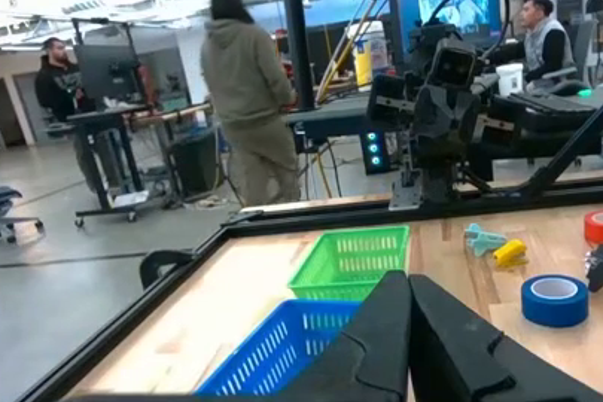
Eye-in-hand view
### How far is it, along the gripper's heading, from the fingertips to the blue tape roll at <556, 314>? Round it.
About 9 in.

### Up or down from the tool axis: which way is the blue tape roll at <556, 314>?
It's down.

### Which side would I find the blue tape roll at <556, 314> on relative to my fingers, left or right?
It's right for the blue tape roll at <556, 314>.

